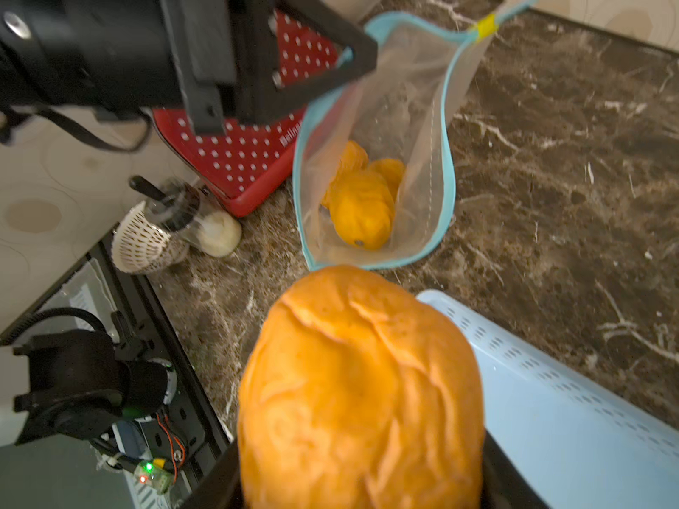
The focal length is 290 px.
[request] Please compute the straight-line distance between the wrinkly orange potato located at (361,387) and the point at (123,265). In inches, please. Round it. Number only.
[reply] 19
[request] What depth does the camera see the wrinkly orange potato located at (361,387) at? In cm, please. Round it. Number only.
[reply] 6
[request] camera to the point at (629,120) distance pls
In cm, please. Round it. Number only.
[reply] 32
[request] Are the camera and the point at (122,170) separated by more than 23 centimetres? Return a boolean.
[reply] True
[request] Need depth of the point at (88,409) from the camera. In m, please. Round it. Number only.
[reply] 0.29
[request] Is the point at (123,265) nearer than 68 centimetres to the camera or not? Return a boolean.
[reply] True
